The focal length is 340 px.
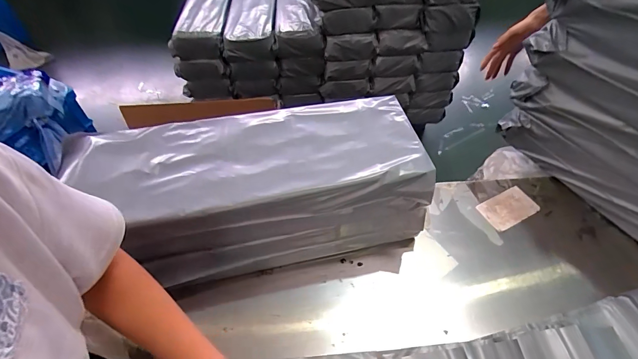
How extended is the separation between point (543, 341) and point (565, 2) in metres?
0.61

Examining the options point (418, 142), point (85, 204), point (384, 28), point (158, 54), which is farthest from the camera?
point (158, 54)

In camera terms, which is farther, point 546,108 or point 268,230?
point 546,108

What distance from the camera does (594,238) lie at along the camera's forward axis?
733 mm

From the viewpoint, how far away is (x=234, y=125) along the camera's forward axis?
2.053 ft

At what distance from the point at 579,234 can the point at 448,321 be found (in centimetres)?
37.3

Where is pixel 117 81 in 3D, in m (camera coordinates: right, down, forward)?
(-1.414, -0.687, 2.393)

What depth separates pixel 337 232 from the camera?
0.64 metres

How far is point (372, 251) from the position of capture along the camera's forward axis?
718 millimetres

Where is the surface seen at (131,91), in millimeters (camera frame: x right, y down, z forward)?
(-1271, -596, 2305)

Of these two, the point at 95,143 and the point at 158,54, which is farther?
the point at 158,54

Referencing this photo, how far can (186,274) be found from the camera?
0.60m

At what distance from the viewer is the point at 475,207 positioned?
2.565 feet

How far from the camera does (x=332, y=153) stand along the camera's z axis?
578 millimetres

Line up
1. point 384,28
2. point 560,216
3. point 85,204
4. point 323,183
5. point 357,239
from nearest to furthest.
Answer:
point 85,204
point 323,183
point 357,239
point 560,216
point 384,28

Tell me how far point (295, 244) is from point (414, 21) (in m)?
1.32

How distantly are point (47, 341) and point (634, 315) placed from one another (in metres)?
0.86

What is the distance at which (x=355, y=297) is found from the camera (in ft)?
2.13

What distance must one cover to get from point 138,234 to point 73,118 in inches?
50.58

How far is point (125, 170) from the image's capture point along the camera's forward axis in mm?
560

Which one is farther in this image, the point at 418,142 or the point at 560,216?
the point at 560,216

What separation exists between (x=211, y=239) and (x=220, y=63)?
118.2cm

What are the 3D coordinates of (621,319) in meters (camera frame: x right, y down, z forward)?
(0.536, 0.248, 0.604)
